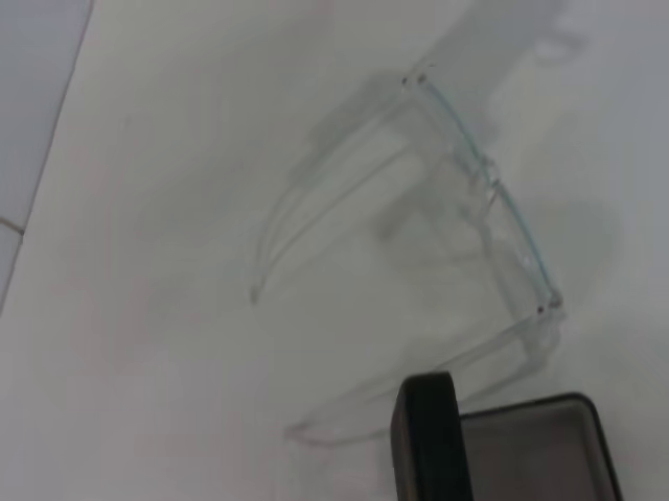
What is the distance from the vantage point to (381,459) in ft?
0.946

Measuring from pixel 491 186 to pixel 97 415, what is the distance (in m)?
0.259

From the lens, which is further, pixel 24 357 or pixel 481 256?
pixel 24 357

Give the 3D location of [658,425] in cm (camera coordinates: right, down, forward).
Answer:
(12.7, 6.7, 24.8)

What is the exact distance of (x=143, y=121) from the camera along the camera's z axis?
1.564 ft

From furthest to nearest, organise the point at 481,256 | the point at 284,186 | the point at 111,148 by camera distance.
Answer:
the point at 111,148 > the point at 284,186 > the point at 481,256

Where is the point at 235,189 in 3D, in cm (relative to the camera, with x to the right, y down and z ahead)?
(-5.9, -4.1, 40.6)

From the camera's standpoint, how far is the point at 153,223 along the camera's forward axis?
42.6 centimetres

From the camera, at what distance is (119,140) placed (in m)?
0.480

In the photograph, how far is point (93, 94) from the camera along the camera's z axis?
519mm

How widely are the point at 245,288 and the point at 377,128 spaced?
0.400ft

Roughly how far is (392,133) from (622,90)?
120mm

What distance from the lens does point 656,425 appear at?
248mm

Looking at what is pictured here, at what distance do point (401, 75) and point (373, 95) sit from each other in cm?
2.0

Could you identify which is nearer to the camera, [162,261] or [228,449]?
[228,449]

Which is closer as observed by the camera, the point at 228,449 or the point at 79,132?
the point at 228,449

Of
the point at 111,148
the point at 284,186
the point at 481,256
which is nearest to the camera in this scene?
the point at 481,256

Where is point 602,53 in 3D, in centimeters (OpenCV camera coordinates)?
(14.1, -10.3, 33.0)

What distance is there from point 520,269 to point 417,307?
0.169 ft

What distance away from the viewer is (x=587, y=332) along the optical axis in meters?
0.274

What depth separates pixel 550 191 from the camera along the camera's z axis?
1.016ft

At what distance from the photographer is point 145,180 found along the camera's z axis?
448 mm

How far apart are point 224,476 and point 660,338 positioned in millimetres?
212
